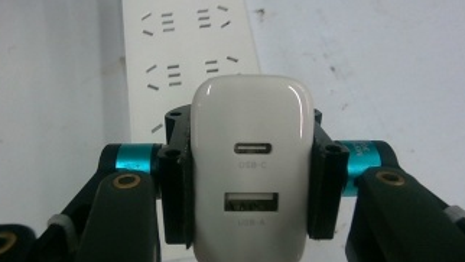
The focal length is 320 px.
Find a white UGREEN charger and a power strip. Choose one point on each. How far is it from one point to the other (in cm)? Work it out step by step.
White UGREEN charger: pixel (251, 109), depth ≈ 6.6 cm
Power strip: pixel (188, 39), depth ≈ 21.3 cm
Gap across the image ≈ 7.0 cm
Depth gap = 21.3 - 6.6 = 14.7 cm
Total distance = √(gap across the image² + depth gap²) = √(7.0² + 14.7²) = 16.3 cm
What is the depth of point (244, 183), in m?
0.065
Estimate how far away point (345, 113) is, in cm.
23.0
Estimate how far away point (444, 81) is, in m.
0.240
